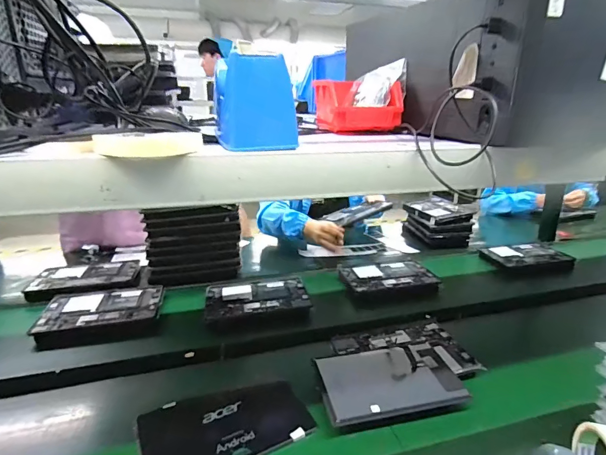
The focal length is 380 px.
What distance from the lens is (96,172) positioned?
34.4 centimetres

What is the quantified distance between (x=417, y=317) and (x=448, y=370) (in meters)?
0.207

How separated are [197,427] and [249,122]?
19.59 inches

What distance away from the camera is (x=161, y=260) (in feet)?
3.599

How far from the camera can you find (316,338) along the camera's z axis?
82.6 cm

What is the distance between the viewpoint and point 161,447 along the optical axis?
1.934 feet

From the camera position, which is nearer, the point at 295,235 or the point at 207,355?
the point at 207,355

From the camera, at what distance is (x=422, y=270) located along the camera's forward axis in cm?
111.3

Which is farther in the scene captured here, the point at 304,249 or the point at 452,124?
the point at 304,249

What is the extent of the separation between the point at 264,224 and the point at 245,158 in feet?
3.308

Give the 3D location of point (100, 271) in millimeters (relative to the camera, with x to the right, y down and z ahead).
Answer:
(-575, 124, 1125)

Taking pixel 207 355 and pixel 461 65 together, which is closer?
pixel 461 65

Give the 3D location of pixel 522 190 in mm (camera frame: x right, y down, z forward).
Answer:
(1004, -169, 1701)

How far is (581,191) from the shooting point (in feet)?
5.733

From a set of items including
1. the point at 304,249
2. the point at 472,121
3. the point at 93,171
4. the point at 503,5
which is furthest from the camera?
the point at 304,249

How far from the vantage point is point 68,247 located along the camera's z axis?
4.450 ft

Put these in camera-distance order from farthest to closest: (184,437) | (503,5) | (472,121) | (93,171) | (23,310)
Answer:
1. (23,310)
2. (184,437)
3. (472,121)
4. (503,5)
5. (93,171)

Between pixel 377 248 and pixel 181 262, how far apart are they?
645 millimetres

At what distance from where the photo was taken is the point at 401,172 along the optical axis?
0.414m

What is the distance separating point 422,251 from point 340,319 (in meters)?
0.491

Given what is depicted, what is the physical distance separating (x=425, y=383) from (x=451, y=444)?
124 millimetres

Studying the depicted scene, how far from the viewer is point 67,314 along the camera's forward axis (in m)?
0.928

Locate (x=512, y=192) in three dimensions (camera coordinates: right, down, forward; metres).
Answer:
(0.956, -0.159, 1.696)
